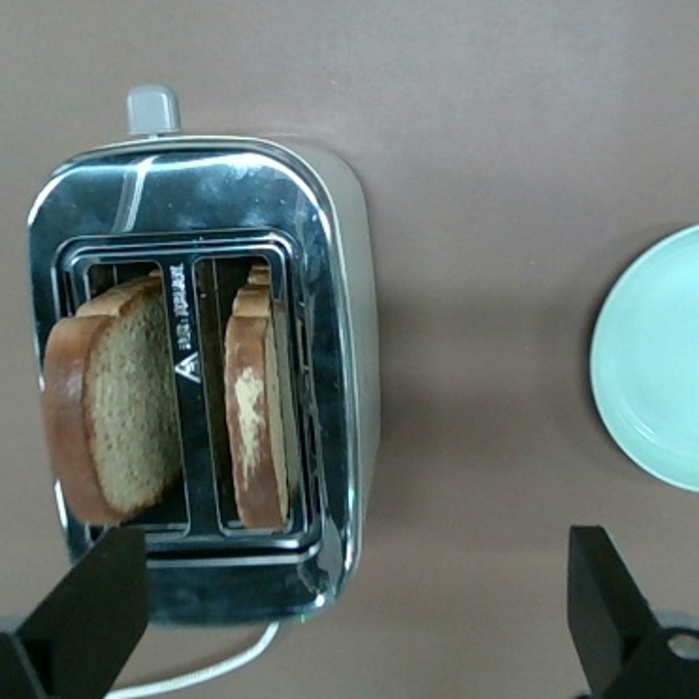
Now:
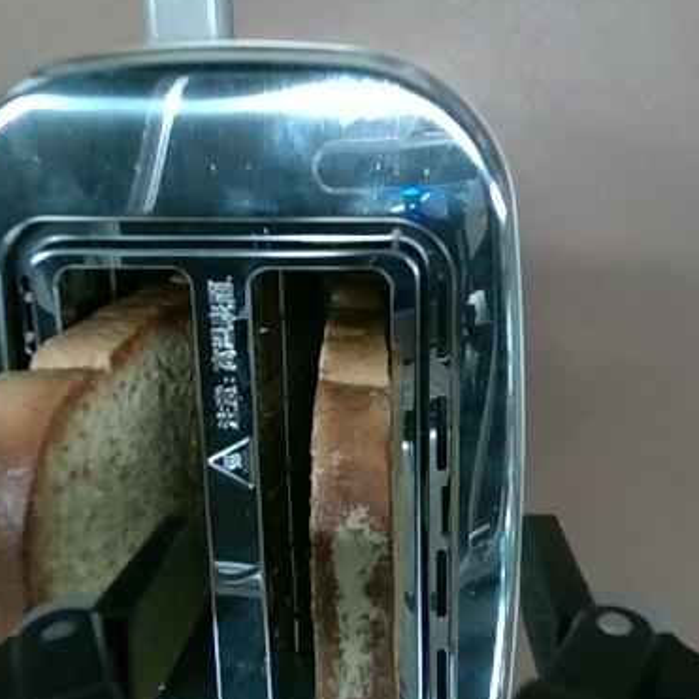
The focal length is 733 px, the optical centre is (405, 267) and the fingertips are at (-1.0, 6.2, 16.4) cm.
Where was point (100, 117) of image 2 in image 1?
[107, 181]
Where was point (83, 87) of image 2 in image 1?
[97, 165]
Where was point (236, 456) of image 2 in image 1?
[191, 364]
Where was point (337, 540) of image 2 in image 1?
[237, 385]
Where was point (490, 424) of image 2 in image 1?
[328, 336]
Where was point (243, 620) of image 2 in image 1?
[200, 463]
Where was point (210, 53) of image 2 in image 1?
[165, 144]
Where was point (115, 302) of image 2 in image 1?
[117, 285]
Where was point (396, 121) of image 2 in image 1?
[265, 176]
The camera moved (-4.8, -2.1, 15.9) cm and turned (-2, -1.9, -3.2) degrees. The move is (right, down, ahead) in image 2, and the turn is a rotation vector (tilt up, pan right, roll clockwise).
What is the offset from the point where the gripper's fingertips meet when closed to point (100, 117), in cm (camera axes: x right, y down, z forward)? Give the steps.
Same point in image 1: (107, 181)
Lens distortion: small
With the camera's turn undone = (107, 181) rotated by (2, 1.9, 3.2) degrees = (139, 140)
Shift in x = 139 - 100 = 39 px
Pixels from centre = 139 - 405 = -266 px
Depth = (focal length * move right - pixels from centre * move ahead) / shift = (733 * (-4.8) - (-266) * 15.9) / 39 = (-3518.4 - (-4229.4)) / 39 = 711 / 39 = 18.2 cm
Right of the camera = (x - centre x) * depth / focal length = (100 - 405) * 18.2 / 733 = -7.6 cm
Down from the camera = (y - centre y) * depth / focal length = (117 - 267) * 18.2 / 733 = -3.7 cm
From the fingertips = (right, down, depth) - fingertips = (-7.6, -3.7, 18.2) - (-1.0, 6.2, 16.4) = (-6.6, -9.9, 1.8) cm
Between the fingers? no
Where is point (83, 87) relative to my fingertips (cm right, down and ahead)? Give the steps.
Same point in image 1: (97, 165)
Lens distortion: small
With the camera's turn undone = (97, 165) rotated by (2, 1.9, 3.2) degrees = (130, 124)
Shift in x = 130 - 83 = 47 px
Pixels from centre = 130 - 405 = -275 px
Depth = (focal length * move right - pixels from centre * move ahead) / shift = (733 * (-4.8) - (-275) * 15.9) / 47 = (-3518.4 - (-4372.5)) / 47 = 854.1 / 47 = 18.2 cm
Right of the camera = (x - centre x) * depth / focal length = (83 - 405) * 18.2 / 733 = -8.0 cm
Down from the camera = (y - centre y) * depth / focal length = (87 - 267) * 18.2 / 733 = -4.5 cm
From the fingertips = (right, down, depth) - fingertips = (-8.0, -4.5, 18.2) - (-1.0, 6.2, 16.4) = (-7.0, -10.7, 1.8) cm
Between the fingers? no
